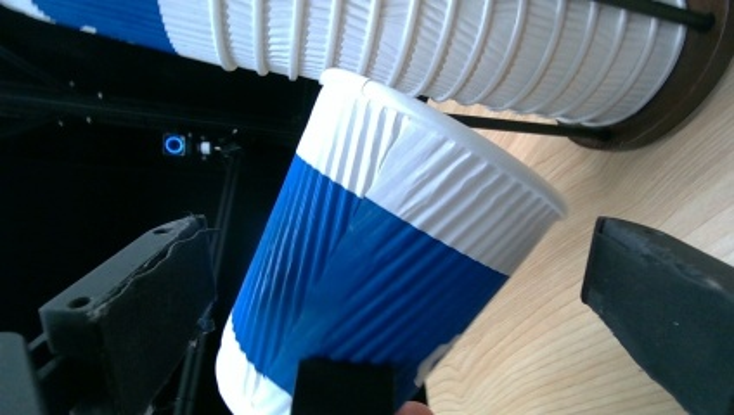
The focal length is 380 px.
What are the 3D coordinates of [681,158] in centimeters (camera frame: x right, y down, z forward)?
(15.5, -2.4, 18.4)

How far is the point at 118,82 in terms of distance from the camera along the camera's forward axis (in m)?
1.203

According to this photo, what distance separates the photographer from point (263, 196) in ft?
4.238

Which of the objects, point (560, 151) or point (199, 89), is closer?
point (560, 151)

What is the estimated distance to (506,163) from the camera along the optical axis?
6.6 cm

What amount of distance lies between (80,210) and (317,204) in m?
1.484

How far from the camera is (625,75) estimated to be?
7.08 inches

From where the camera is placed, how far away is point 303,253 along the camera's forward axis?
7.6cm

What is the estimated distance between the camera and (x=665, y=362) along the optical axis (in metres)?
0.078

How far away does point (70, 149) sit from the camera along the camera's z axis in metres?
1.280

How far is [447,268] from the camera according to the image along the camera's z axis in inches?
2.82

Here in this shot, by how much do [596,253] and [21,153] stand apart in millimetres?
1655

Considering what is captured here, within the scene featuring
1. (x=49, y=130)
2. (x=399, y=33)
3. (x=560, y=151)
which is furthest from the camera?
(x=49, y=130)

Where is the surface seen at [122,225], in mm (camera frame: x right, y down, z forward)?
(-814, 62, 1248)

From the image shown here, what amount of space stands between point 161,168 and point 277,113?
1.501 ft

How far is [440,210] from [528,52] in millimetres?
136

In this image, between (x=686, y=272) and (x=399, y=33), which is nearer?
(x=686, y=272)

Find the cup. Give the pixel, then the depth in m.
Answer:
[381,251], 0.070 m
